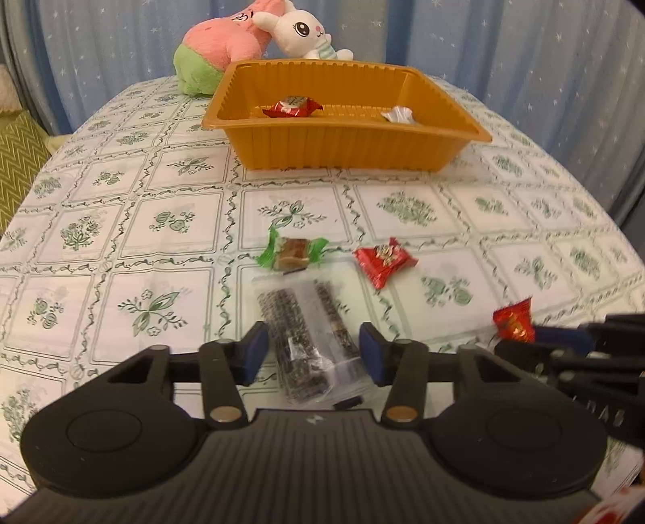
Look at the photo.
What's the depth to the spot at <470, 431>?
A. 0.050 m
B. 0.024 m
A. 0.050 m
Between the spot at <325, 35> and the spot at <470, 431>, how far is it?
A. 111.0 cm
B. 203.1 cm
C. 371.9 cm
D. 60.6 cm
D. 60.6 cm
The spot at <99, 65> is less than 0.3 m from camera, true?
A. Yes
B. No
B. No
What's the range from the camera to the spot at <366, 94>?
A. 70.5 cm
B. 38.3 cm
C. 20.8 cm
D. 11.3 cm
B. 38.3 cm
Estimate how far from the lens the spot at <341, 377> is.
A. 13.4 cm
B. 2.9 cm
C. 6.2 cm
A. 13.4 cm
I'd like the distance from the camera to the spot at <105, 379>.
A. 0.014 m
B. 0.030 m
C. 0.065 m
C. 0.065 m
